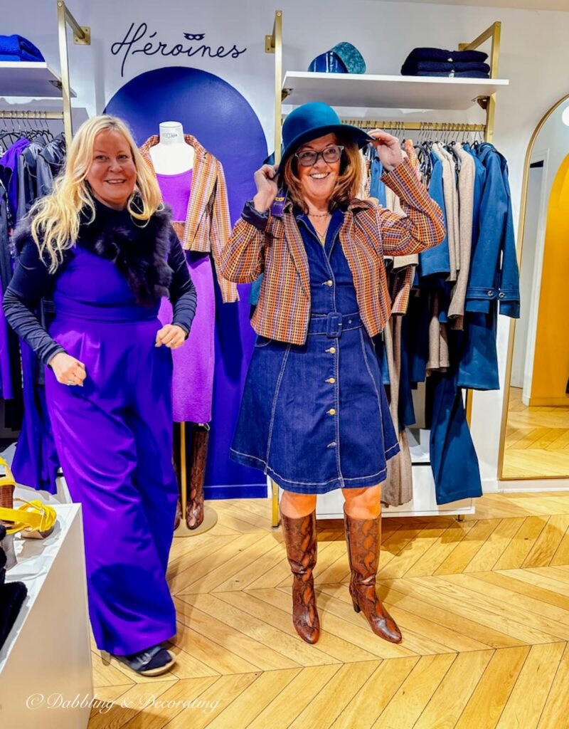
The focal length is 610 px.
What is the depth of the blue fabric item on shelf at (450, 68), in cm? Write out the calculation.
Endpoints: (402, 68), (489, 70)
Real size ≈ 36.3 cm
Apparent size = sqrt((489 - 402)^2 + (70 - 68)^2) = 87 px
Depth = focal length * real size / apparent size = 610 * 36.3 / 87 = 254.5 cm
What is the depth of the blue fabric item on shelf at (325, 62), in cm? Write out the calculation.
Endpoints: (307, 68), (347, 69)
Real size ≈ 16.1 cm
Apparent size = sqrt((347 - 307)^2 + (69 - 68)^2) = 40 px
Depth = focal length * real size / apparent size = 610 * 16.1 / 40 = 245.5 cm
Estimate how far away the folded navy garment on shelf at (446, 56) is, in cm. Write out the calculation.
Endpoints: (407, 55), (487, 55)
Real size ≈ 33.0 cm
Apparent size = 487 - 407 = 80 px
Depth = focal length * real size / apparent size = 610 * 33.0 / 80 = 251.6 cm
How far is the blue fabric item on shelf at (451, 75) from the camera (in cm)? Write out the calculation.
Endpoints: (402, 75), (489, 77)
Real size ≈ 36.3 cm
Apparent size = sqrt((489 - 402)^2 + (77 - 75)^2) = 87 px
Depth = focal length * real size / apparent size = 610 * 36.3 / 87 = 254.5 cm
